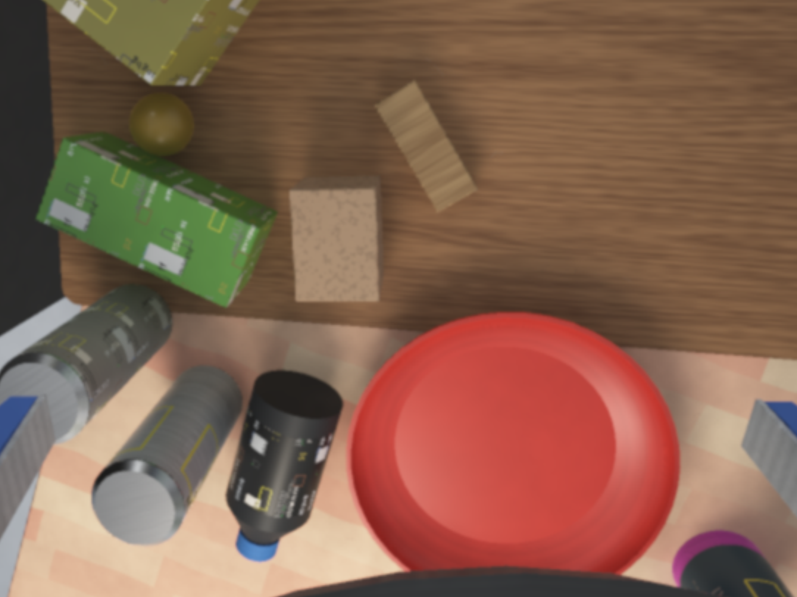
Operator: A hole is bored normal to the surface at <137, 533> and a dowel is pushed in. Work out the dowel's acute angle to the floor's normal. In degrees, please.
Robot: 0 deg
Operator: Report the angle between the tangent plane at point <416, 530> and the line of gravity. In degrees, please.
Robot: 63 deg
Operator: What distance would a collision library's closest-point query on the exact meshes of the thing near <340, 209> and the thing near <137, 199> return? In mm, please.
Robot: 19 millimeters
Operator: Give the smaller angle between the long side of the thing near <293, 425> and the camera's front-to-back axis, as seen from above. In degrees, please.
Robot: 12 deg
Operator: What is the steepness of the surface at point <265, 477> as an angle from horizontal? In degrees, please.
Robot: 10 deg
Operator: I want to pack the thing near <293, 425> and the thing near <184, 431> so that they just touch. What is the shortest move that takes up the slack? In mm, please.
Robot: 7 millimeters
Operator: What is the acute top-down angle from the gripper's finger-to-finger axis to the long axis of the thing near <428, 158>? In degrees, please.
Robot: 58 deg
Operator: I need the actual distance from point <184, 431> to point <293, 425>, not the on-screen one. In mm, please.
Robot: 67 millimeters
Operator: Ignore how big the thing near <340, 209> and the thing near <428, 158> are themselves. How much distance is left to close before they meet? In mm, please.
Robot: 21 millimeters
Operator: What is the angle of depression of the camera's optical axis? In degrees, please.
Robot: 72 deg
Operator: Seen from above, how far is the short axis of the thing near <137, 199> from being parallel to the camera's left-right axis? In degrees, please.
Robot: 69 deg
